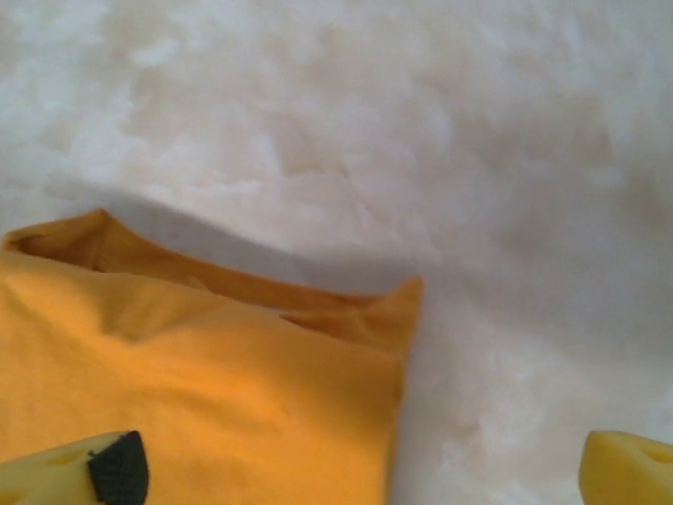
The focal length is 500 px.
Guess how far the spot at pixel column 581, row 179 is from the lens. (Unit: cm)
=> 22.5cm.
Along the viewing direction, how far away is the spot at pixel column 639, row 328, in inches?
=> 8.0in.
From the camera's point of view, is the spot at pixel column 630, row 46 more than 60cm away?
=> No.
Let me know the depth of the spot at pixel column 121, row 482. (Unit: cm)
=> 8.6cm.
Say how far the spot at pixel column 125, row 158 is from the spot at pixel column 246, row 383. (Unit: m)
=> 0.154m.
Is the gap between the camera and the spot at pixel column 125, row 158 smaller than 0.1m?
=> No.
